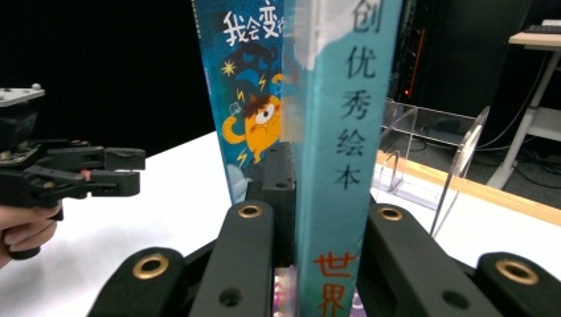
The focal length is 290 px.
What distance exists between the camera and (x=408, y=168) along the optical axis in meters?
0.488

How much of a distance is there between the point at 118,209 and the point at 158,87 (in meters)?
0.695

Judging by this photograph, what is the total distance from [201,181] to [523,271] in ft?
1.480

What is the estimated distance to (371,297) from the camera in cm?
7.2

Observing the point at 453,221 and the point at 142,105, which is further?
the point at 142,105

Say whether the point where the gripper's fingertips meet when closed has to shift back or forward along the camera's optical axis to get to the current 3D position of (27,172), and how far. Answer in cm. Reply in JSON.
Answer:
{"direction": "forward", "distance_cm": 10.8}

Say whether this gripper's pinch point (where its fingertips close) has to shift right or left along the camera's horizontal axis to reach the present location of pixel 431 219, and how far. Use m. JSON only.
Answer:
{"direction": "right", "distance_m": 0.191}

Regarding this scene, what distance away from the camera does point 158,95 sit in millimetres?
1012

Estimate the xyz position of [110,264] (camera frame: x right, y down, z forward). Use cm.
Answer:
(-19.6, 12.3, 33.1)

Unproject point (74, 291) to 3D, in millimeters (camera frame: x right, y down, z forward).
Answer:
(-216, 141, 301)

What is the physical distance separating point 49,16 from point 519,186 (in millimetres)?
2112

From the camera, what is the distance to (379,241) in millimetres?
67

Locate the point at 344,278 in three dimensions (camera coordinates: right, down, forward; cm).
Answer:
(1.5, 2.7, 6.5)

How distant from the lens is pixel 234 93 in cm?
32.8

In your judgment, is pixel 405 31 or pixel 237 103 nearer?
pixel 237 103

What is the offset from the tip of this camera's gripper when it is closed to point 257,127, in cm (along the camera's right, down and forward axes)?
(-3.7, -4.6, 25.2)

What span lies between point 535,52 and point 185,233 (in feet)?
5.876

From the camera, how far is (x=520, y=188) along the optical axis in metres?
1.521

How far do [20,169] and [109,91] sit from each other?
2.601 ft

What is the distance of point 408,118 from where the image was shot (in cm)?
39.8

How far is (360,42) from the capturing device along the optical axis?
0.045m

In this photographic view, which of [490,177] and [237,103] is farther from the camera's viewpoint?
[490,177]

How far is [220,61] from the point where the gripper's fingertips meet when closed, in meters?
0.232

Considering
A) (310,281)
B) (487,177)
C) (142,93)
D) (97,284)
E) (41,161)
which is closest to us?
(310,281)

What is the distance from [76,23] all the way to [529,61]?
188.2cm

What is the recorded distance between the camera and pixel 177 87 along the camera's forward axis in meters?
1.049

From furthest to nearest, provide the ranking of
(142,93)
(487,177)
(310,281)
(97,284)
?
(487,177), (142,93), (97,284), (310,281)
